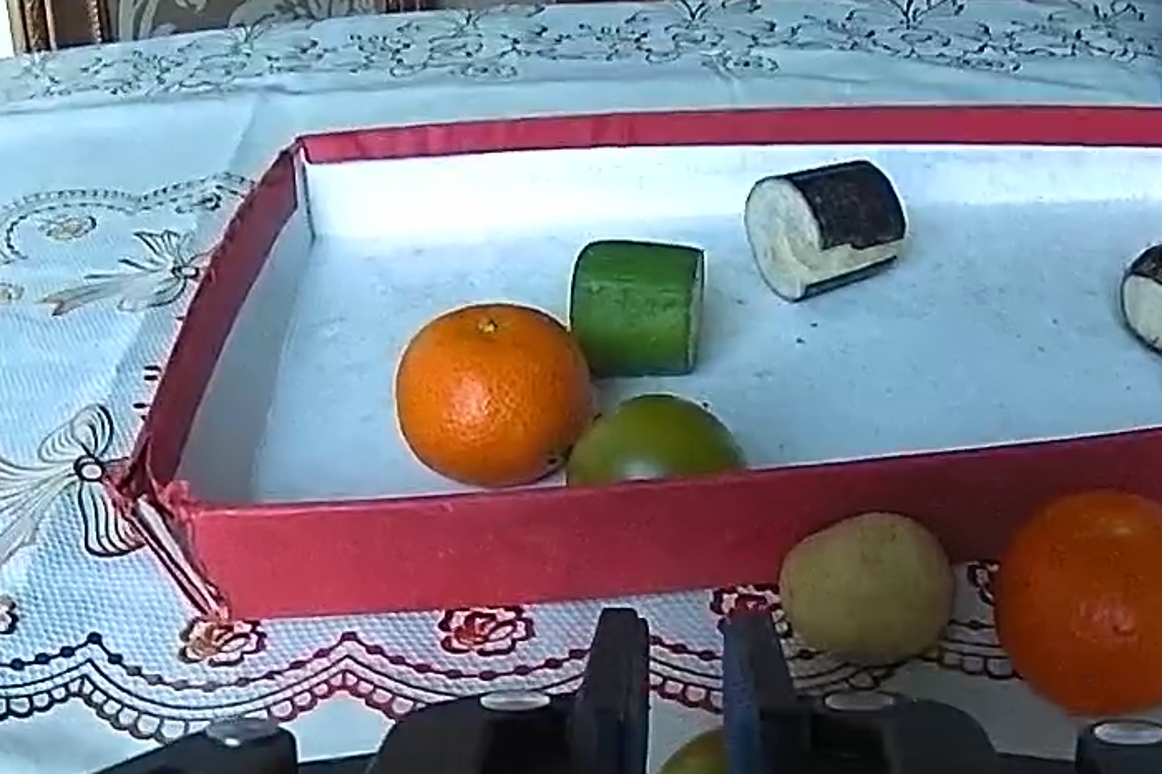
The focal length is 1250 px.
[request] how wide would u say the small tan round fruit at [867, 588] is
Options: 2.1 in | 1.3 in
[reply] 1.3 in
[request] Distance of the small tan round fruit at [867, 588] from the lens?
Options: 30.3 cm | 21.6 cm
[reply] 21.6 cm
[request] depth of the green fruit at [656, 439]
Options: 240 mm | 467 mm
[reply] 240 mm
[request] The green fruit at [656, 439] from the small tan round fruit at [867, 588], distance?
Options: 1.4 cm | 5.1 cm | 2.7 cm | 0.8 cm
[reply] 5.1 cm
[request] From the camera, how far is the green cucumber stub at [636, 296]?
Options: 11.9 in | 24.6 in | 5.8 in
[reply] 11.9 in
